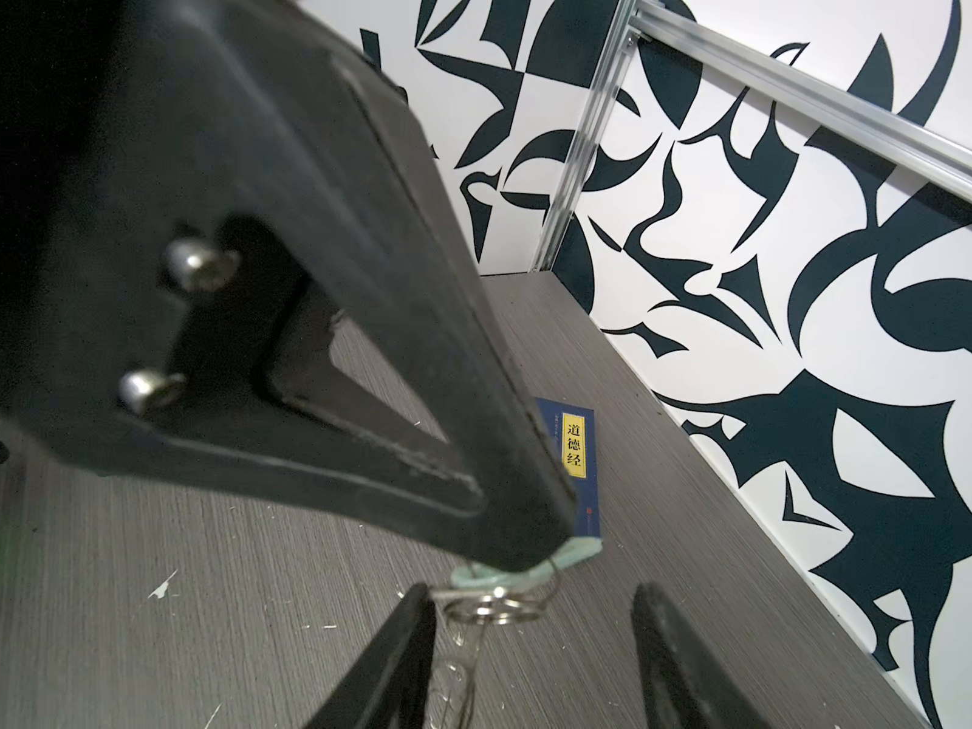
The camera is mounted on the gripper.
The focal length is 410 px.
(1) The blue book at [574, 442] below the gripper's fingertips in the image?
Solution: no
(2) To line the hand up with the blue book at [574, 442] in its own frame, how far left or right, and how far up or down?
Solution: right by 0.051 metres / down by 0.228 metres
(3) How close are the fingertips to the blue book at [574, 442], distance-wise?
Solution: about 0.435 metres
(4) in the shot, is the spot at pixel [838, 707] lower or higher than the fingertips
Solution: lower
